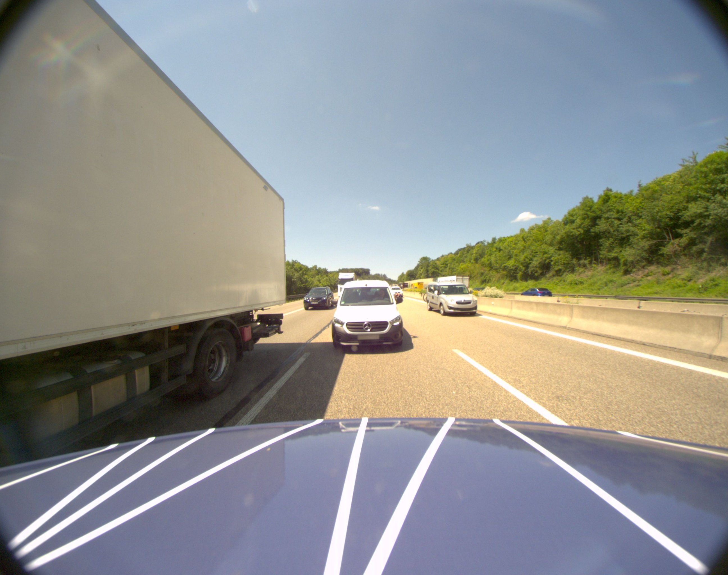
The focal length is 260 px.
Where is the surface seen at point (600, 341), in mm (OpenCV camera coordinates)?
(6556, 1432, 7128)

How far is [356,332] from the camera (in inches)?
232

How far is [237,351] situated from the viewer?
173 inches

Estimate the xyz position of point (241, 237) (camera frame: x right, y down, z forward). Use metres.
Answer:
(-2.18, -0.94, 4.52)

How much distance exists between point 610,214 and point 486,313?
39.9 m

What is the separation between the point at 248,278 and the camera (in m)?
4.75

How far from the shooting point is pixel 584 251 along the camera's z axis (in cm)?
4400

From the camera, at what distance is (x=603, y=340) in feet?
23.2

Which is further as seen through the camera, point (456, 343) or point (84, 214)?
point (456, 343)

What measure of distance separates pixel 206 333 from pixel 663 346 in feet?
29.8

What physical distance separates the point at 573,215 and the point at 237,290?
5870cm

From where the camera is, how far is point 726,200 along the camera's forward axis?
2570 cm

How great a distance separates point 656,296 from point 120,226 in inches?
1571

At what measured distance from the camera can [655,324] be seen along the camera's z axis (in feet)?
19.5

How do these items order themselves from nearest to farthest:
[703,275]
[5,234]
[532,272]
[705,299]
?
[5,234], [705,299], [703,275], [532,272]

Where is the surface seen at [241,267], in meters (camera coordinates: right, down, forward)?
(-2.16, -0.39, 4.46)

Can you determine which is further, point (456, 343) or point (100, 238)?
point (456, 343)

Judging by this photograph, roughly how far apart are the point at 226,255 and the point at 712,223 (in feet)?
143

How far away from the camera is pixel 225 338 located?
4151 mm

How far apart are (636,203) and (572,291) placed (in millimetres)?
14415

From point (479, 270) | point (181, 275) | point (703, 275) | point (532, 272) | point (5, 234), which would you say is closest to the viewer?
point (5, 234)

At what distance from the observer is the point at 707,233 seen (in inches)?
1088

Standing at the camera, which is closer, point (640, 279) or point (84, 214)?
point (84, 214)
